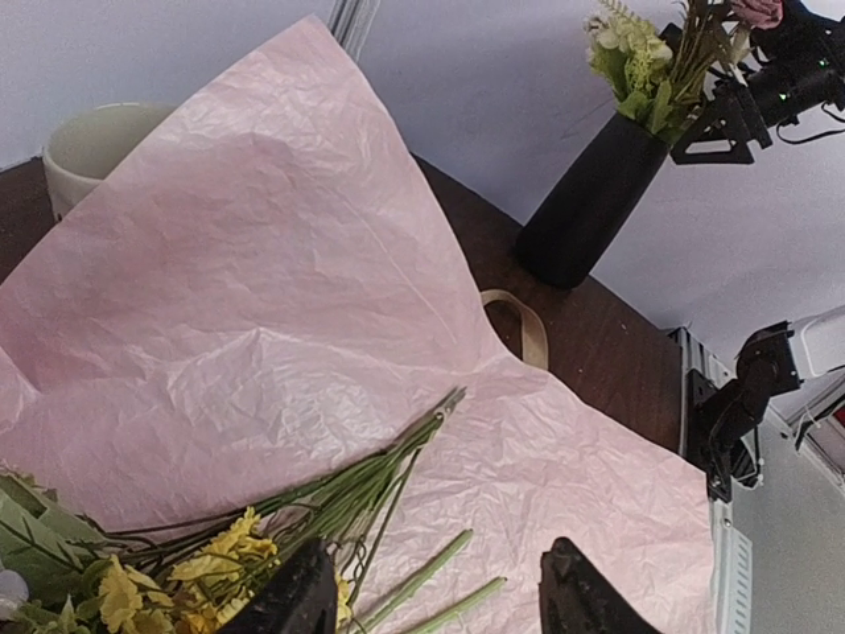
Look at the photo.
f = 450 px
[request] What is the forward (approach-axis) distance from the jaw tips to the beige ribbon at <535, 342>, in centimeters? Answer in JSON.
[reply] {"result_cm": 31.6}
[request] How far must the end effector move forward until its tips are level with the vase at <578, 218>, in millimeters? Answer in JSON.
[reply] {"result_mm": 416}
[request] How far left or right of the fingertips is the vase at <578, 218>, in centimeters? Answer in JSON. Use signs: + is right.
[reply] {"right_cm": 15.7}
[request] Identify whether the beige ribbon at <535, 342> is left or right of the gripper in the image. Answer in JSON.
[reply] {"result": "right"}
